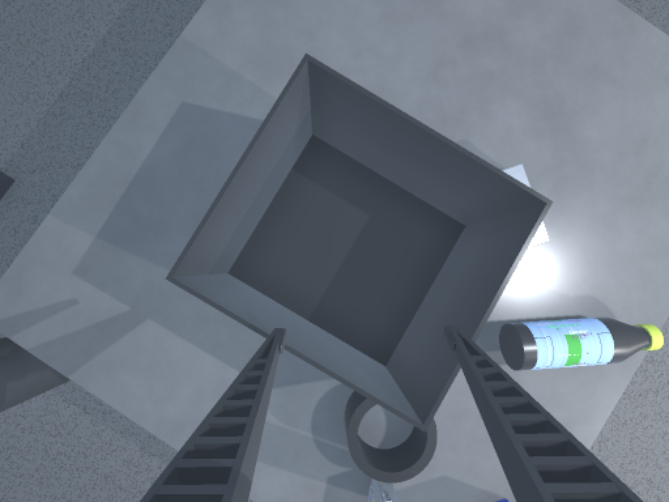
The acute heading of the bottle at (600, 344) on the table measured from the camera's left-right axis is 3°.
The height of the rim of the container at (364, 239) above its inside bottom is 0.156 m.
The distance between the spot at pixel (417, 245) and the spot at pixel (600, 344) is 0.225 m.
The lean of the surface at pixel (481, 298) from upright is 0°.
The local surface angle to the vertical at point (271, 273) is 90°.
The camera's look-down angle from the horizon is 87°.
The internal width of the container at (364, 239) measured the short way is 0.200 m.
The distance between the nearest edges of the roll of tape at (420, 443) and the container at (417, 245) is 0.008 m.
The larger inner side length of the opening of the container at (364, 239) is 0.222 m.
